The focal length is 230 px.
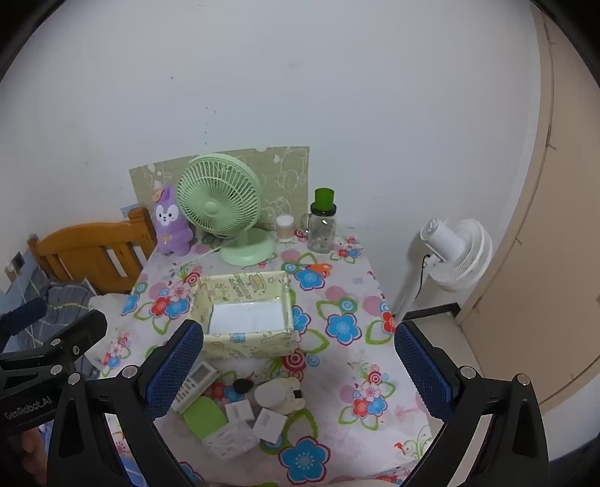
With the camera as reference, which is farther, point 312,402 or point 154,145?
point 154,145

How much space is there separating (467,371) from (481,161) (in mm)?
1003

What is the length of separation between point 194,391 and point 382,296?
0.49 meters

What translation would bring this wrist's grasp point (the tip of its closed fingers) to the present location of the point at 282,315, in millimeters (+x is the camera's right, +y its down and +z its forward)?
(-38, 96, 380)

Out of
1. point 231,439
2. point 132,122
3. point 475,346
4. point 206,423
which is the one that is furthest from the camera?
point 475,346

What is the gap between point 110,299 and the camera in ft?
1.94

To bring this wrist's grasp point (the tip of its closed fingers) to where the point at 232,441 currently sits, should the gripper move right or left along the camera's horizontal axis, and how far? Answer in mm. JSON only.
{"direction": "left", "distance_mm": 109}

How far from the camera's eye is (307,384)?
391 mm

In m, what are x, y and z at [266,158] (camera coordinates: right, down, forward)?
(-0.096, -0.290, 0.637)

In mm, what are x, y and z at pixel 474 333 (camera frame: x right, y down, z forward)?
(1116, 487, 1089)

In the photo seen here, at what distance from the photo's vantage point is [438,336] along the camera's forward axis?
1.21 m

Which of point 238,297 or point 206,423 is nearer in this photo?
point 206,423

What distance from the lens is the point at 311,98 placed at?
532 millimetres

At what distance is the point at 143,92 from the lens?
0.43 m

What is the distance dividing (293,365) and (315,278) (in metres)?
0.25

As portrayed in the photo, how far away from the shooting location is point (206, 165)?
43.1 centimetres

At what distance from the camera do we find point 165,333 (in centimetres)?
46.3

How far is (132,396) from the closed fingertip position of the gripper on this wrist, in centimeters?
9.7

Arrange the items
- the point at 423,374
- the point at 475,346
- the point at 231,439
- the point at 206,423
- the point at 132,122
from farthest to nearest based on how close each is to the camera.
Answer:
the point at 475,346 → the point at 132,122 → the point at 206,423 → the point at 231,439 → the point at 423,374

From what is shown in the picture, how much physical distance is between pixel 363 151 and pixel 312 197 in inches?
8.75

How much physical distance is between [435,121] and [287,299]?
730mm

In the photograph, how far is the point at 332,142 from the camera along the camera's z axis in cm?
62.3

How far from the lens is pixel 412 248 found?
0.92 m

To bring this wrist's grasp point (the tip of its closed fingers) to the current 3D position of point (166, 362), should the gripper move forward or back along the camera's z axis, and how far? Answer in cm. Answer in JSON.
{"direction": "back", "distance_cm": 5.6}

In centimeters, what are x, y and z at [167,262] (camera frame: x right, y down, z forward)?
(-42.0, 2.0, 65.8)

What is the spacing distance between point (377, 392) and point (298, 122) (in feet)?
2.26

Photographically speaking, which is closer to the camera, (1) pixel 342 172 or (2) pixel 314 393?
(2) pixel 314 393
